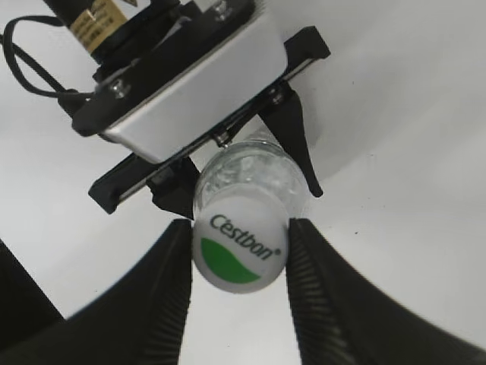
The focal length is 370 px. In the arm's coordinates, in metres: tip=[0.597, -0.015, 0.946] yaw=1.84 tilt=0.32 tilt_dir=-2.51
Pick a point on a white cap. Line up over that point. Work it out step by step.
White cap: at (239, 243)
Where the gripper would land: (241, 246)
Error right in the picture ≈ 0.001 m
Error up in the picture ≈ 0.006 m
Picture right, in the arm's axes = (cos(yaw), sin(yaw)) = (cos(1.84), sin(1.84)) = (-0.266, 0.964)
Picture up, in the arm's axes = (-sin(yaw), cos(yaw)) = (-0.964, -0.266)
Move = error right × picture right + error up × picture up = 0.001 × (-0.266, 0.964) + 0.006 × (-0.964, -0.266) = (-0.006, -0.001) m
New position = tip + move = (0.597, -0.015) + (-0.006, -0.001) = (0.591, -0.016) m
Length of the move = √((-0.006)² + (-0.001)²) = 0.006 m
Lined up before moving (within 0.02 m)? 0.006 < 0.02, so yes
